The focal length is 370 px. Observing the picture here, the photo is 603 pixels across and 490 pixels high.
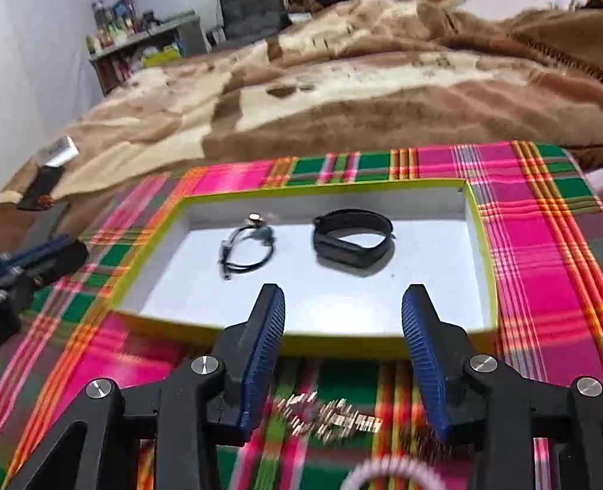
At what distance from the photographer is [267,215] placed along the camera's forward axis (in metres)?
0.346

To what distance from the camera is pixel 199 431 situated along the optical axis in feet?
0.209

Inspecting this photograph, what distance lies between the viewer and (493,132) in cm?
48.4

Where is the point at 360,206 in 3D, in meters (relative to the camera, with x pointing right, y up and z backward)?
(0.052, 0.034, -0.317)

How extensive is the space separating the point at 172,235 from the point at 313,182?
159 mm

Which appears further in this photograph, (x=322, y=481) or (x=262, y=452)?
(x=262, y=452)

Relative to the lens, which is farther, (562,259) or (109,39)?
(109,39)

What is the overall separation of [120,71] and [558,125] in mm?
2622

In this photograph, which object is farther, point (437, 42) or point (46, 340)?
point (437, 42)

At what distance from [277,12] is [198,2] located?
63.7 cm

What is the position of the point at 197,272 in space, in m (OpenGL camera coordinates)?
(-0.094, -0.026, -0.321)

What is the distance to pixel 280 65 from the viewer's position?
3.297 feet

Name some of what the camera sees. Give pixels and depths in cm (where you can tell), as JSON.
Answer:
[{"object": "charm", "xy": [248, 248], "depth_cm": 32.7}, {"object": "plaid cloth", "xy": [568, 255], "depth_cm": 22.9}, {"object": "black band", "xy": [352, 241]}, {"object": "gold chain bracelet", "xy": [328, 419]}]

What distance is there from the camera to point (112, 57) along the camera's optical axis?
2089mm

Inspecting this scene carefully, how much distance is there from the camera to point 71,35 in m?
1.757

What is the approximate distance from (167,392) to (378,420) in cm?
15.1

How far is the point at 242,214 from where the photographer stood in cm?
35.4

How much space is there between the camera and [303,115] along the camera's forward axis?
0.679 m
